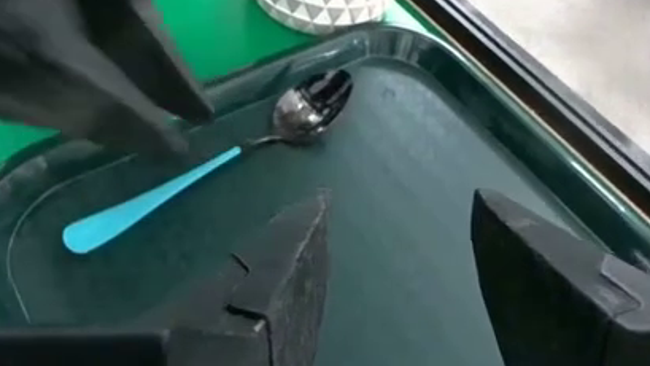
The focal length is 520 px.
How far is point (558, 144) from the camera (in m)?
0.370
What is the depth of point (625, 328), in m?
0.056
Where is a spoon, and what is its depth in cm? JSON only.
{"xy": [312, 102], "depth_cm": 35.3}
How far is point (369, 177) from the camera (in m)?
0.347
